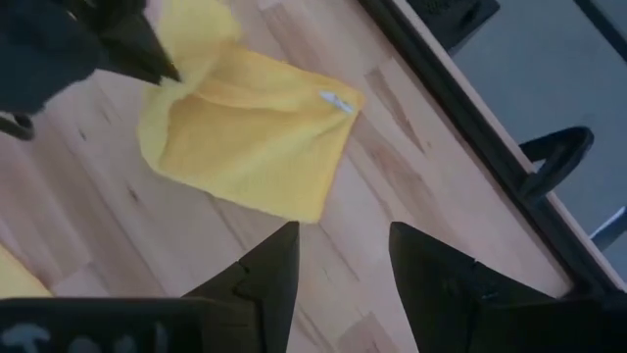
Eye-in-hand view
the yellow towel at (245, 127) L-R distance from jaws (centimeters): left by 7.9
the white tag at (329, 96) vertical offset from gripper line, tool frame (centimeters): up by 2.0
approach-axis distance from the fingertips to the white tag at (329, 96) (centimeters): 23.6
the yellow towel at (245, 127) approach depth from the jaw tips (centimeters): 21.3
